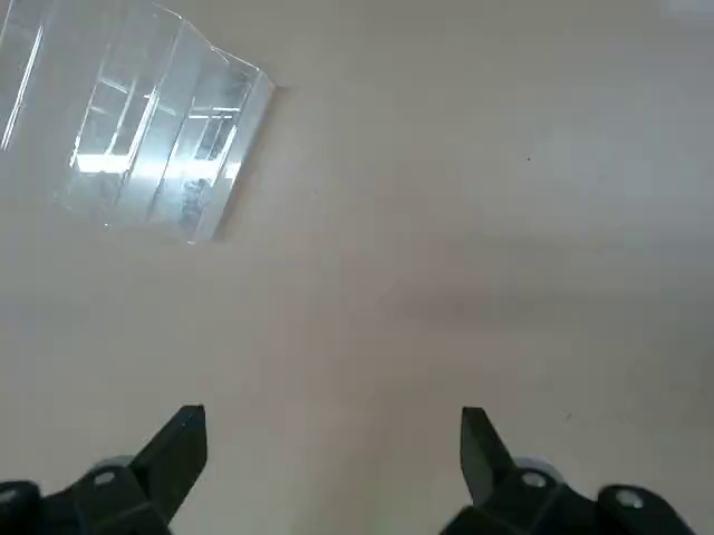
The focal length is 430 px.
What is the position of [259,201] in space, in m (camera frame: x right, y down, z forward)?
(-0.142, -0.103, 0.616)

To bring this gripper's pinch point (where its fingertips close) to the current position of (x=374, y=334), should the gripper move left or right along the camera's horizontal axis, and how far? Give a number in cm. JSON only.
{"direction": "right", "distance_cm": 3.1}

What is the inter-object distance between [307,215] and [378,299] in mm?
159

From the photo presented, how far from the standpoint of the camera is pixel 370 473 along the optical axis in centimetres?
67.9

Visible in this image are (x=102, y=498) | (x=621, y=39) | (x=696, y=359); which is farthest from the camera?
(x=696, y=359)

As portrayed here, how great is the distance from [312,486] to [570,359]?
44.5 centimetres

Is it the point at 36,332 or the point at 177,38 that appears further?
the point at 36,332

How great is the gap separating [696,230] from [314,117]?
56.6 cm

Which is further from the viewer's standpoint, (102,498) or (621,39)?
(621,39)

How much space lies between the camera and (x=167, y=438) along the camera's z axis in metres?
0.116

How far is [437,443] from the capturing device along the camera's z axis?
66.9 centimetres

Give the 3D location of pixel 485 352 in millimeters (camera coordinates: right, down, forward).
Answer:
(190, 118, 646)

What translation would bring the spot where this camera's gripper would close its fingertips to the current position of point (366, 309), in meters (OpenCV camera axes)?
(0.019, 0.002, 0.482)

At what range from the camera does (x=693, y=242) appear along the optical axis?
0.616 metres

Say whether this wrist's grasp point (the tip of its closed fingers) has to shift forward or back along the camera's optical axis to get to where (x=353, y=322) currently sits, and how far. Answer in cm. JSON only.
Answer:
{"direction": "forward", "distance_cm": 48.6}

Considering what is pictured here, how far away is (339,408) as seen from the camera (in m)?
0.663

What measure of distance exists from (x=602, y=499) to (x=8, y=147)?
30.66 inches

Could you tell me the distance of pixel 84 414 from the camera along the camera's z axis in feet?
2.202

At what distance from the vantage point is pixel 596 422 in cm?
66.0

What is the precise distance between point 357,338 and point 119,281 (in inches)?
14.25

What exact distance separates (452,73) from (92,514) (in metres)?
0.620

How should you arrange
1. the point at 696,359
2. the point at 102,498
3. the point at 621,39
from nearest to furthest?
the point at 102,498, the point at 621,39, the point at 696,359

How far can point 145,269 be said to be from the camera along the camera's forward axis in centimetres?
63.4

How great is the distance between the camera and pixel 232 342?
2.132 feet

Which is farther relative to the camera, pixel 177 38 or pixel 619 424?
pixel 619 424

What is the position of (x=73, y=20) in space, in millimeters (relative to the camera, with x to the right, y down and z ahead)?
(-383, -339, 575)

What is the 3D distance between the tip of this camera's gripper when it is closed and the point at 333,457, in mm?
574
